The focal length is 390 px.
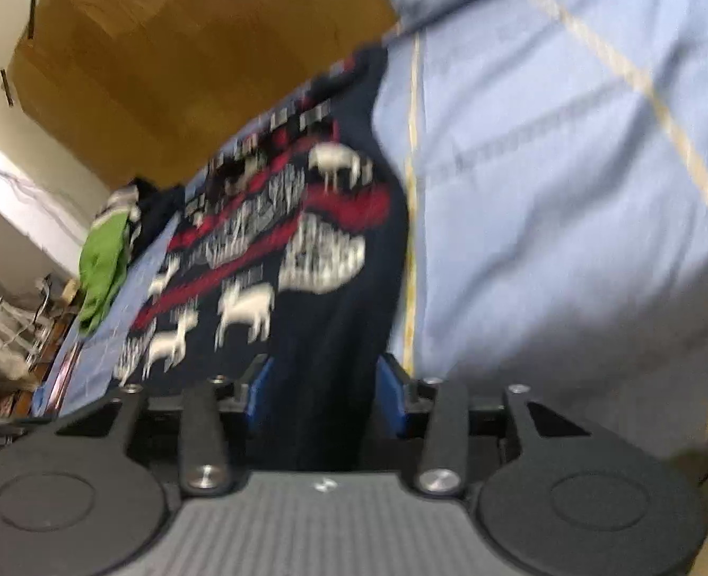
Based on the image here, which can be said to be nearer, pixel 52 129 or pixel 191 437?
pixel 191 437

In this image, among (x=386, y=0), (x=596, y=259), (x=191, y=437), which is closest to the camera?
(x=191, y=437)

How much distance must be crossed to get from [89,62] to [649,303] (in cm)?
90.2

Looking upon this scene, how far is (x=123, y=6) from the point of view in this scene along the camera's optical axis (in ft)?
1.596

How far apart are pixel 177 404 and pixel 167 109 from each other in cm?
75.5

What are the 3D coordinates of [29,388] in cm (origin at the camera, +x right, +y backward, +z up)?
(-76.3, -68.8, -25.5)

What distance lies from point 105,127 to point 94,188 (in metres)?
0.199

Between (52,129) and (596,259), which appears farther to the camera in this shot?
(52,129)

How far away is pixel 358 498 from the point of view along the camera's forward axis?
0.054 m

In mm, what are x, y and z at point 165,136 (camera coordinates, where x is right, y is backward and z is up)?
(-382, -702, 309)

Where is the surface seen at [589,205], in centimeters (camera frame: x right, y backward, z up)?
(10.0, -14.4, 3.3)

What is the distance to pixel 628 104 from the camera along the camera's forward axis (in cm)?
15.1

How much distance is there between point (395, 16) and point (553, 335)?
1.759 feet

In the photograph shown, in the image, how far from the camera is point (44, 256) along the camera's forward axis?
31.72 inches

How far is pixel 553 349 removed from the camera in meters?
0.125

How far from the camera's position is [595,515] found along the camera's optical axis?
0.045 meters

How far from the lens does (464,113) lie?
0.787ft

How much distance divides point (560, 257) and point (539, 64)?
0.165 metres

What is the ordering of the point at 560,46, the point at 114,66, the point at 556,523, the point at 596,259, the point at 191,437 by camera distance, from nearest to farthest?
the point at 556,523, the point at 191,437, the point at 596,259, the point at 560,46, the point at 114,66

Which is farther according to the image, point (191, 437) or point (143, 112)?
point (143, 112)

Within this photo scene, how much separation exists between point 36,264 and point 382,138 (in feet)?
3.387

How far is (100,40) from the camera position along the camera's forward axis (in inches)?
21.03

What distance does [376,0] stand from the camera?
0.468 m
